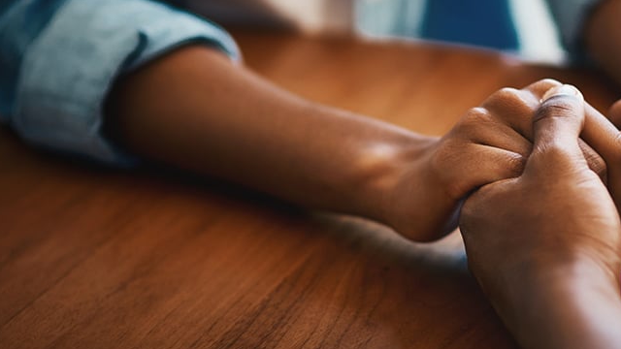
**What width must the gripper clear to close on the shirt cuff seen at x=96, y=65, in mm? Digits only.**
120

